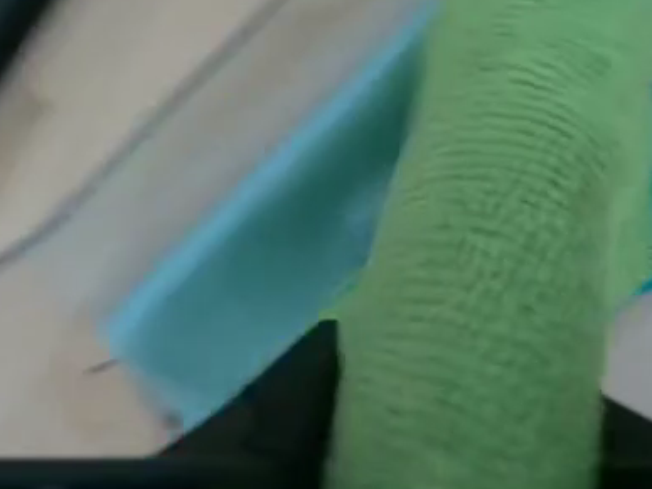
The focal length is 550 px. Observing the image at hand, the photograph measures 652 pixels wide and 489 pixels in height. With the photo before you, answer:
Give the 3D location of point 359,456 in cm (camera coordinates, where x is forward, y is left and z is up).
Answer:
(6.7, -0.4, -2.6)

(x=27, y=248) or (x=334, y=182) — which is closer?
(x=334, y=182)

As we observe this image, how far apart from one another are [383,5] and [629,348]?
146mm

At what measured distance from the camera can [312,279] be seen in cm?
16.5

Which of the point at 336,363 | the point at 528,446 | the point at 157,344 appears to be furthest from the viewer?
the point at 157,344

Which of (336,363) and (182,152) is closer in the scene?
(336,363)

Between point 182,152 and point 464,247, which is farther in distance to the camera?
point 182,152

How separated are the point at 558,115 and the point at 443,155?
0.059 feet

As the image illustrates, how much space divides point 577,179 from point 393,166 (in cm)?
8.9

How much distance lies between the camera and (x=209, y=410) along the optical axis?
0.165 metres

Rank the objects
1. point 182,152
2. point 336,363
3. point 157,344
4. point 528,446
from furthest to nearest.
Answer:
point 182,152, point 157,344, point 336,363, point 528,446

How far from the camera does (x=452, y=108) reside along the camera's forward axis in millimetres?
85

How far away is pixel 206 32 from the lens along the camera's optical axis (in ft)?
0.625

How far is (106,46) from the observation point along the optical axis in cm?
19.2

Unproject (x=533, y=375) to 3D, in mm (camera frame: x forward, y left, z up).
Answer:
(65, -25, -16)

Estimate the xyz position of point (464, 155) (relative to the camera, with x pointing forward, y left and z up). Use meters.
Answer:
(0.079, -0.020, 0.013)

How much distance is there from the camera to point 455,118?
0.272 feet

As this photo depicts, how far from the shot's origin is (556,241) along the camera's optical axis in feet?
0.236

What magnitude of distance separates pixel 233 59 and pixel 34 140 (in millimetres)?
74

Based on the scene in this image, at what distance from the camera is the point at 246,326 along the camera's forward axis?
16.1 cm

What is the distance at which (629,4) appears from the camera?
9.3 centimetres

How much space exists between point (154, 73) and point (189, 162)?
0.109 ft

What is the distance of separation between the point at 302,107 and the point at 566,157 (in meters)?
0.124
